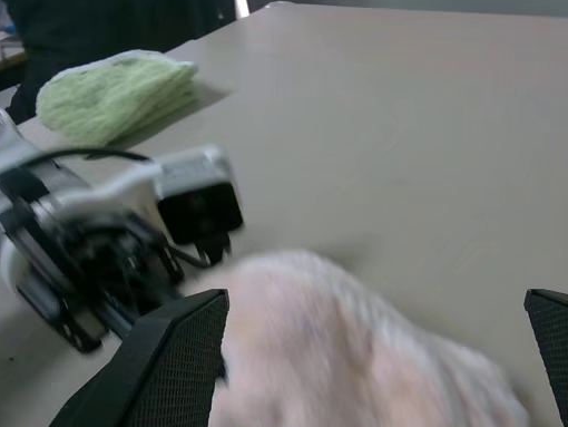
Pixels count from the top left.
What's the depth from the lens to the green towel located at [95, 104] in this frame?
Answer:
About 45.7 cm from the camera.
